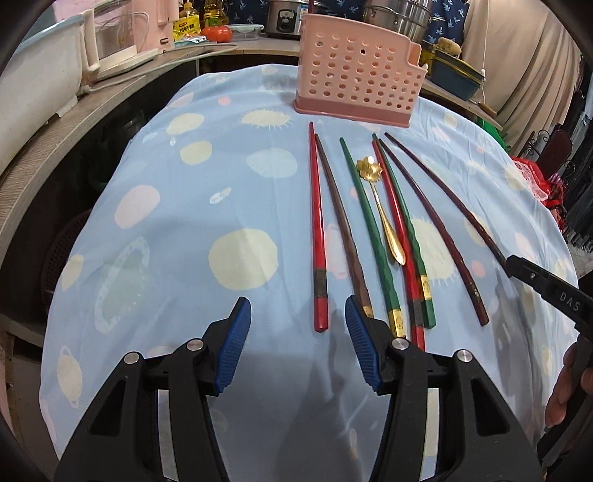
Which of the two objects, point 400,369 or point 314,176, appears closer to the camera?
point 400,369

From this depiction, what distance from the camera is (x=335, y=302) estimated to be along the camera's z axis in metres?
0.140

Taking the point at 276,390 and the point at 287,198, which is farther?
the point at 287,198

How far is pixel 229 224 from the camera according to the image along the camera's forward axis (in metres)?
0.162

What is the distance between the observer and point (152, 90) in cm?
39.0

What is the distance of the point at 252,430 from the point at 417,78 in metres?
0.416

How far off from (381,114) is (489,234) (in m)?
0.222

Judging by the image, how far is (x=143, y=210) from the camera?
159 millimetres

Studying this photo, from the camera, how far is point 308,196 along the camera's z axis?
0.616 feet

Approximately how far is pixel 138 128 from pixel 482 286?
68.0 centimetres

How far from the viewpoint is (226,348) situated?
0.252 ft

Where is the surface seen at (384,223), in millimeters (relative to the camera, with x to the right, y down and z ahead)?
(72, -14, 178)

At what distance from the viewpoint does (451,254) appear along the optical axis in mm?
170

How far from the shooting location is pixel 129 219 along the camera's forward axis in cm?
15.2

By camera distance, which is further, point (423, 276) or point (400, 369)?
point (423, 276)

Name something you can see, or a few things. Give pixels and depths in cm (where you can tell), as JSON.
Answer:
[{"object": "blue spotted cloth", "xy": [155, 230], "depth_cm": 15.0}, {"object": "kettle", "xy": [114, 40]}, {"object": "gold spoon", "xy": [385, 219], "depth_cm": 18.1}, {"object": "pink perforated basket", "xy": [355, 74], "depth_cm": 23.2}, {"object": "red chopstick", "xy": [318, 230], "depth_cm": 16.6}]

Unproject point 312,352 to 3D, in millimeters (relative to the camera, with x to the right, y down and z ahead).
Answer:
(9, 64, 120)

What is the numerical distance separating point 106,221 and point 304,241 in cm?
17.5
